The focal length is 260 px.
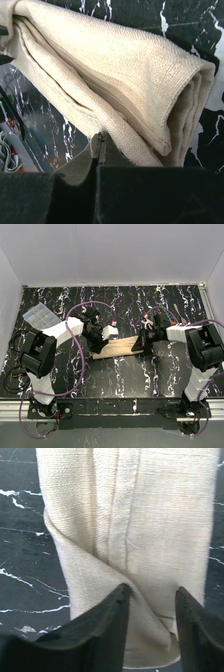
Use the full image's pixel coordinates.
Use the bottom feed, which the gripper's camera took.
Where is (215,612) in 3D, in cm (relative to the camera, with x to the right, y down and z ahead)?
(7.6, 3.9, 17.9)

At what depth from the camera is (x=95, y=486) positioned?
13.3 cm

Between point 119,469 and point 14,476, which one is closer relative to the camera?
point 119,469

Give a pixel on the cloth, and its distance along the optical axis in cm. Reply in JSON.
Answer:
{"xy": [133, 491], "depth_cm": 13.1}

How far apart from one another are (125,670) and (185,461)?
158mm

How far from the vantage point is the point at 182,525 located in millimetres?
138

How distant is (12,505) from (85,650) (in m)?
0.116

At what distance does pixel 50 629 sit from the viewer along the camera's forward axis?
0.609ft

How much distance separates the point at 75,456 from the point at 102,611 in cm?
7.7

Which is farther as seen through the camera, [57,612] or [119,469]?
[57,612]

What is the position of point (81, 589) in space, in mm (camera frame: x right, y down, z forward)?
(-16, 16, 146)

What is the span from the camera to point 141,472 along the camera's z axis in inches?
5.01

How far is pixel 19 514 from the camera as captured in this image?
15.7 cm

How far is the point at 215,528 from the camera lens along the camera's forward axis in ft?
0.512

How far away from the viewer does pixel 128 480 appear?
12.9 cm

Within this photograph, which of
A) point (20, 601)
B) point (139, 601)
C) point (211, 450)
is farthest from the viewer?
point (20, 601)

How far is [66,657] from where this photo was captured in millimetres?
51

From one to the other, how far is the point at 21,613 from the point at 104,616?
0.337ft
